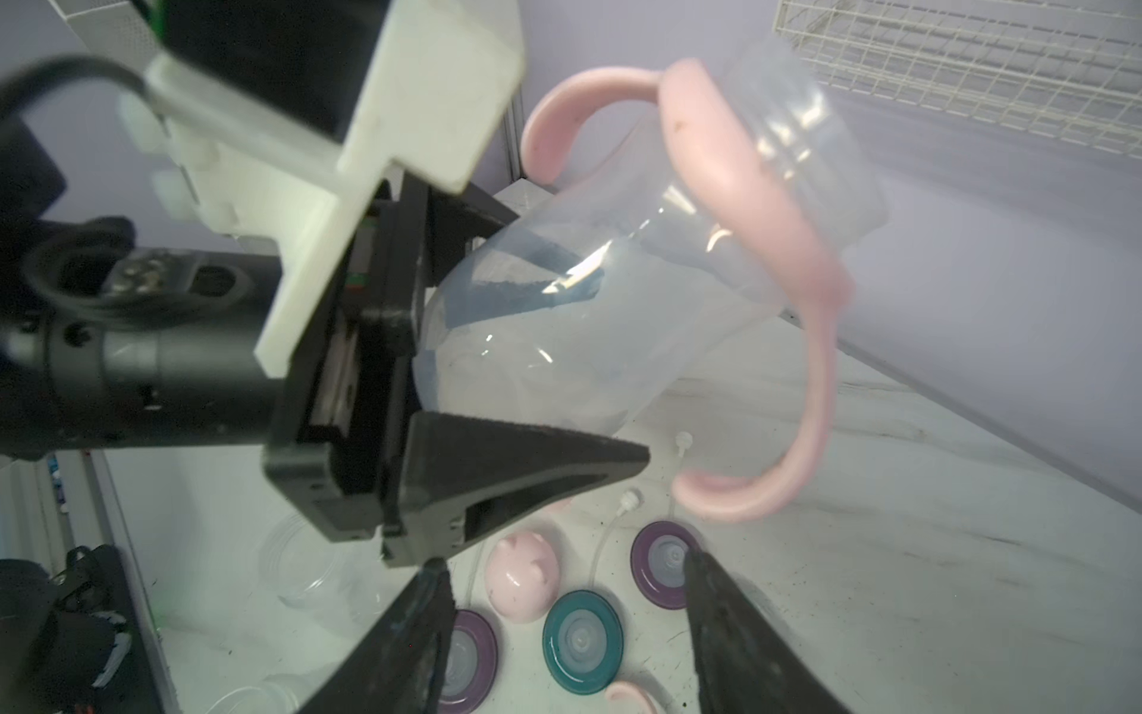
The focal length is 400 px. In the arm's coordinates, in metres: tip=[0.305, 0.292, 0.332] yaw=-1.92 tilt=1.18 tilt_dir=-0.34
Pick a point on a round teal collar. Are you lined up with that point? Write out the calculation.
Round teal collar: pixel (581, 641)
Going straight down, the gripper lands at: (575, 679)
Gap right in the image ≈ 0.006 m
Gap up in the image ≈ 0.022 m
Image right, in the arm's axes = (cos(yaw), sin(yaw)) = (cos(-1.92), sin(-1.92)) = (-0.342, -0.940)
Image up, in the arm's axes = (-sin(yaw), cos(yaw)) = (0.940, -0.342)
Move = gap right · image right + gap up · image up = 0.006 · (-0.342, -0.940) + 0.022 · (0.940, -0.342) = (0.019, -0.013) m
Goal = tip + move = (0.305, 0.292) + (0.019, -0.013) = (0.324, 0.279) m
Length of the move = √(0.019² + (-0.013)²) = 0.023 m
Lined up (within 0.02 m)? 0.023 ≥ 0.02, so no
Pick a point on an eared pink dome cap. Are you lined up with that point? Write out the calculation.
Eared pink dome cap: pixel (521, 581)
Going straight down, the gripper lands at: (575, 679)
Gap right in the image ≈ -0.044 m
Gap up in the image ≈ 0.059 m
Image right, in the arm's axes = (cos(yaw), sin(yaw)) = (cos(-1.92), sin(-1.92)) = (-0.342, -0.940)
Image up, in the arm's axes = (-sin(yaw), cos(yaw)) = (0.940, -0.342)
Move = gap right · image right + gap up · image up = -0.044 · (-0.342, -0.940) + 0.059 · (0.940, -0.342) = (0.071, 0.021) m
Goal = tip + move = (0.305, 0.292) + (0.071, 0.021) = (0.376, 0.313) m
Length of the move = √(0.071² + 0.021²) = 0.074 m
Lined up (within 0.02 m)? 0.074 ≥ 0.02, so no
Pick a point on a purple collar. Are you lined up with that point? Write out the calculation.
Purple collar: pixel (664, 566)
Going straight down, the gripper lands at: (575, 679)
Gap right in the image ≈ 0.082 m
Gap up in the image ≈ 0.077 m
Image right, in the arm's axes = (cos(yaw), sin(yaw)) = (cos(-1.92), sin(-1.92)) = (-0.342, -0.940)
Image up, in the arm's axes = (-sin(yaw), cos(yaw)) = (0.940, -0.342)
Move = gap right · image right + gap up · image up = 0.082 · (-0.342, -0.940) + 0.077 · (0.940, -0.342) = (0.044, -0.103) m
Goal = tip + move = (0.305, 0.292) + (0.044, -0.103) = (0.349, 0.189) m
Length of the move = √(0.044² + (-0.103)²) = 0.112 m
Lined up (within 0.02 m)? 0.112 ≥ 0.02, so no
